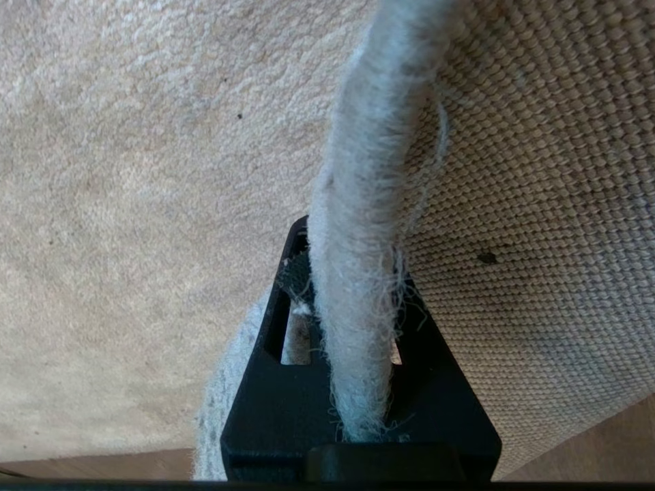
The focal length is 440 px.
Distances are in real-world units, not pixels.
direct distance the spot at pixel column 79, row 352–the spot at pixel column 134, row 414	11 cm
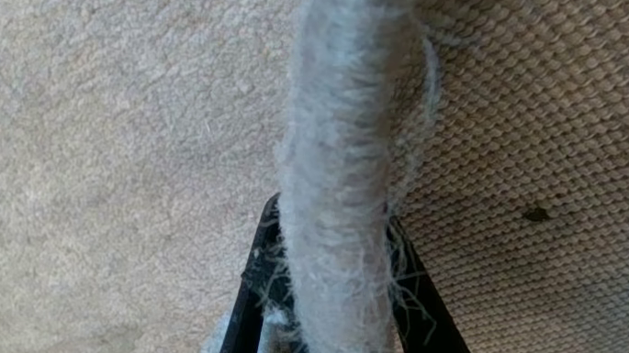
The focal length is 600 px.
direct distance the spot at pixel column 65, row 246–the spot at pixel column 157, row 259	5 cm
